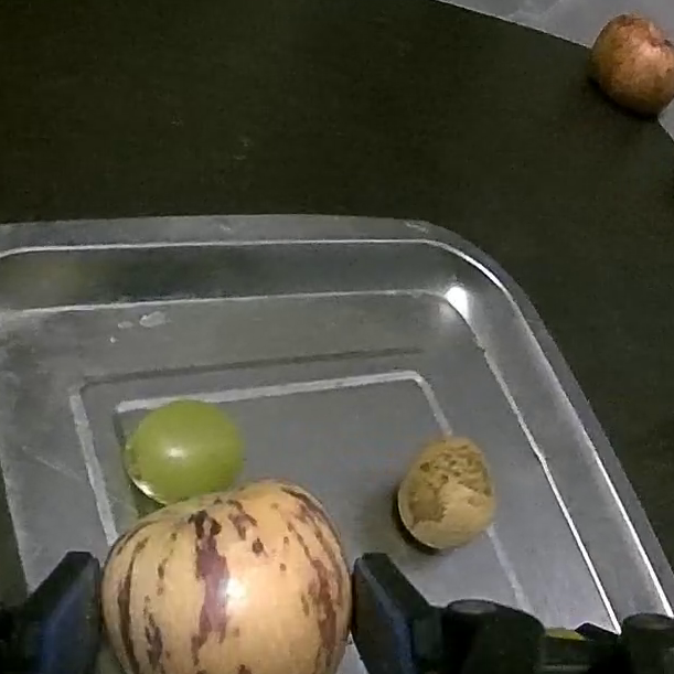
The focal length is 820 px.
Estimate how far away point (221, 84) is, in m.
0.31
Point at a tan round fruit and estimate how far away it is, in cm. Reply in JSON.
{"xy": [226, 594], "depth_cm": 12.9}
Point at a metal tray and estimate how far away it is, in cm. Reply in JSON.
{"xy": [349, 340], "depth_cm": 25.5}
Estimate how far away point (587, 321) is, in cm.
31.1
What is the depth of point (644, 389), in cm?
29.9
